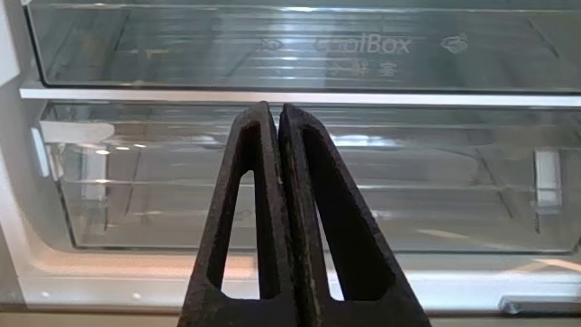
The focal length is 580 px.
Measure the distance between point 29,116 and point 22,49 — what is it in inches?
2.00

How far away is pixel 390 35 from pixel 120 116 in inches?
7.79

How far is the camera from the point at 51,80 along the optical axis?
389mm

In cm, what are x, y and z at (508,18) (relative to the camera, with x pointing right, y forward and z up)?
(14.5, 40.2, 9.8)

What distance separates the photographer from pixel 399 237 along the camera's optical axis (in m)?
0.509

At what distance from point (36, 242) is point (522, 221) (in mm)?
410

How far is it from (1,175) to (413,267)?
1.137ft

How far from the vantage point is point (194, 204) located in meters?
0.466

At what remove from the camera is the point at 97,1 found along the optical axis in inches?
14.29

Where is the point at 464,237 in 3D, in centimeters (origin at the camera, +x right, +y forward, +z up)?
(14.6, 51.4, -6.2)

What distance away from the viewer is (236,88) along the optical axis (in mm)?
410

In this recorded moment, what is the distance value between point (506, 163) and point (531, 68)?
83 millimetres

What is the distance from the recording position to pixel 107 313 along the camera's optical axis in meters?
0.511

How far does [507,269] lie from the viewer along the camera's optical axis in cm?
52.6

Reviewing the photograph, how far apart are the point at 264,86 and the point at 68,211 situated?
192mm

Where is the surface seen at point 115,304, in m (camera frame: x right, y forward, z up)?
(-0.154, 0.502, -0.124)

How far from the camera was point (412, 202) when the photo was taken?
0.489m

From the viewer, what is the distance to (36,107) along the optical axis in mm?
396
